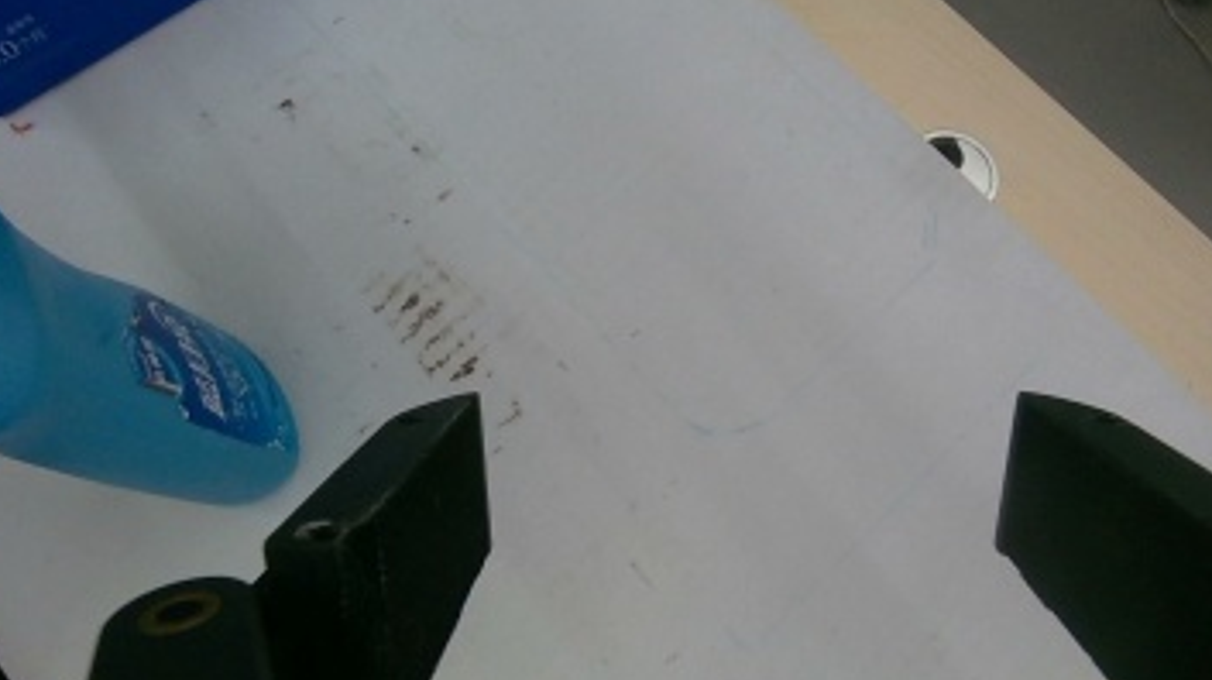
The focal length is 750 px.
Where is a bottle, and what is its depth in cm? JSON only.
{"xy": [104, 400], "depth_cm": 23.1}
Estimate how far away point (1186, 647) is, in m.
0.073
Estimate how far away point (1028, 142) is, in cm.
42.8
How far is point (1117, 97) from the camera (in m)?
1.180
